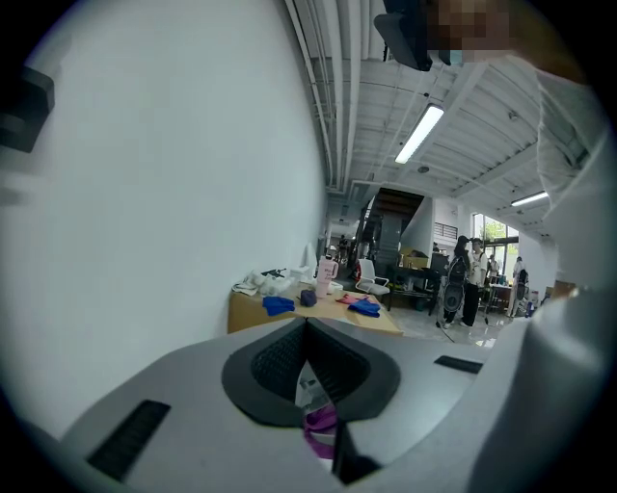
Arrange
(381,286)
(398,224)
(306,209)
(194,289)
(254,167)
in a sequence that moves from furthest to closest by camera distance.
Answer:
1. (398,224)
2. (381,286)
3. (306,209)
4. (254,167)
5. (194,289)

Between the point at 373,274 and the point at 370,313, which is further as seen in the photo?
the point at 373,274

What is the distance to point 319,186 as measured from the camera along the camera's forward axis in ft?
7.23

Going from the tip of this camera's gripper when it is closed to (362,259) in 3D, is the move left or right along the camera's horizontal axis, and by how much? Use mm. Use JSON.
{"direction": "right", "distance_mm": 933}

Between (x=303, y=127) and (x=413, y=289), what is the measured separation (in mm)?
3012

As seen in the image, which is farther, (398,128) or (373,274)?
(373,274)

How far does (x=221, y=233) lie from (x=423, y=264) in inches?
120.39

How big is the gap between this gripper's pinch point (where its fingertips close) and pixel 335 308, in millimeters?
609

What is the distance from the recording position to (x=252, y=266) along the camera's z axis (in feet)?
2.45

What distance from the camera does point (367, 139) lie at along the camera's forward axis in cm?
174.5

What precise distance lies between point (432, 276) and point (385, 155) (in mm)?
2217

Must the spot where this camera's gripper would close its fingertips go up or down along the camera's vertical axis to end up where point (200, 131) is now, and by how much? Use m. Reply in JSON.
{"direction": "up", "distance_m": 0.385}

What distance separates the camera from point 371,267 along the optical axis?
2316mm

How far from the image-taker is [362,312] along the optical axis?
0.64 metres

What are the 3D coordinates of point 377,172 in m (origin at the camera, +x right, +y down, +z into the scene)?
(1.360, -1.438, 2.427)

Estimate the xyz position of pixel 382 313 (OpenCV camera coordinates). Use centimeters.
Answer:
(38.2, 32.7, 64.4)

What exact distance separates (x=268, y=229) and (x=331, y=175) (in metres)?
2.10

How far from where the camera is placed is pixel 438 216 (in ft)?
8.43

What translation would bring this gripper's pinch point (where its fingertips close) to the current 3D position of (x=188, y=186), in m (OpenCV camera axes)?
(-0.330, -0.224, 0.208)

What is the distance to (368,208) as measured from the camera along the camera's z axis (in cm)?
344.4

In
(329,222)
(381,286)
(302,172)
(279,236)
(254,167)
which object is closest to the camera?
(254,167)

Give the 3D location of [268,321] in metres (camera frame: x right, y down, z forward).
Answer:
(-0.153, 0.301, 0.552)

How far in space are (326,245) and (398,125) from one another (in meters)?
2.50

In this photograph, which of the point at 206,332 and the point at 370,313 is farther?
the point at 370,313

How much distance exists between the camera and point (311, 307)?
0.64m

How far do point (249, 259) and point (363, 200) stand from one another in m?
3.59

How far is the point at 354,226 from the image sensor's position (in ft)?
11.69
